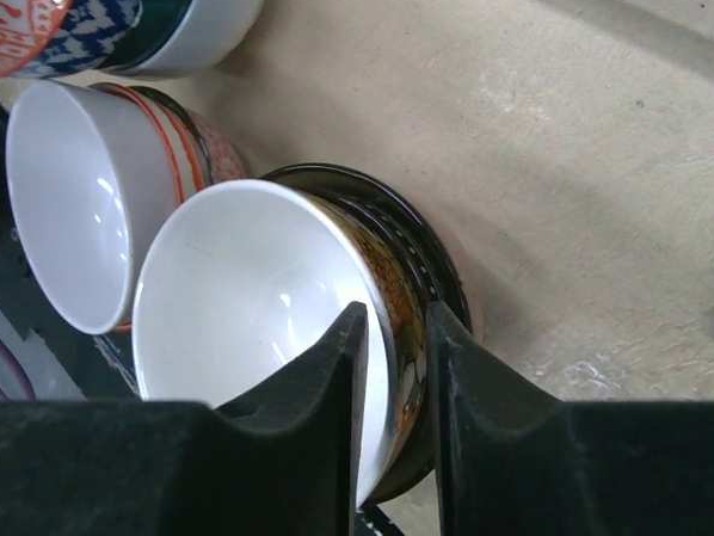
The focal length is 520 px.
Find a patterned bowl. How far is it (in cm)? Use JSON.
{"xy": [29, 19], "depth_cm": 24.1}
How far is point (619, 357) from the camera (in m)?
0.206
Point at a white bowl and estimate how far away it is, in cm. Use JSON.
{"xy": [88, 172], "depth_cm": 25.4}
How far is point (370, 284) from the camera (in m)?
0.139
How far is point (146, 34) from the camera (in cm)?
21.1
